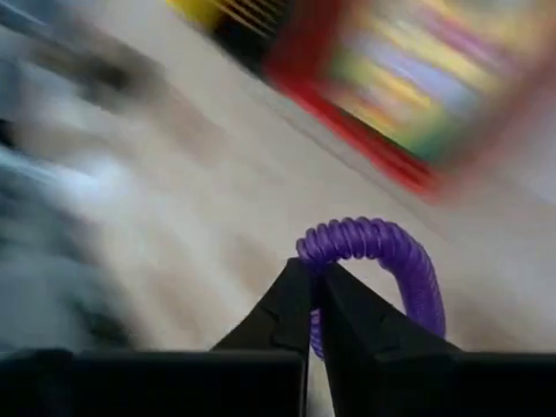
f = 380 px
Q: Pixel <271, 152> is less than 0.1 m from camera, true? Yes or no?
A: no
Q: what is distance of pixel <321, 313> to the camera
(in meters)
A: About 0.090 m.
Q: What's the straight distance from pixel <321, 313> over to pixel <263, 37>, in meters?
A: Roughly 0.183 m.
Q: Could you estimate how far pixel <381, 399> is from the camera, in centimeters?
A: The camera is 5.6 cm from pixel <381, 399>.
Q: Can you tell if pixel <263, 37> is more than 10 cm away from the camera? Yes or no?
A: yes
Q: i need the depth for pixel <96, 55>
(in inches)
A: About 17.5 in from the camera.
